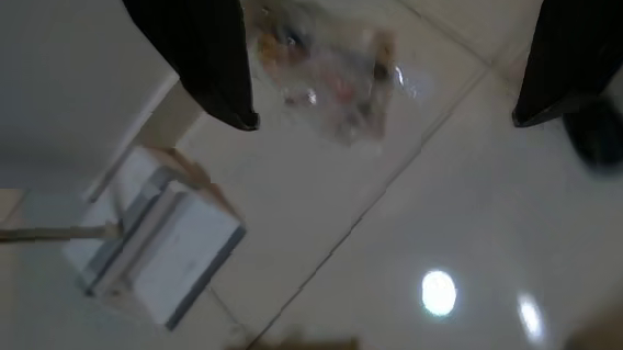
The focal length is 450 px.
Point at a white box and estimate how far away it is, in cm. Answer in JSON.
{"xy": [165, 244], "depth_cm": 79.5}
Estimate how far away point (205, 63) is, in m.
0.081
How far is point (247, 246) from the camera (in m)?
0.776
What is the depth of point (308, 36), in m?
0.753
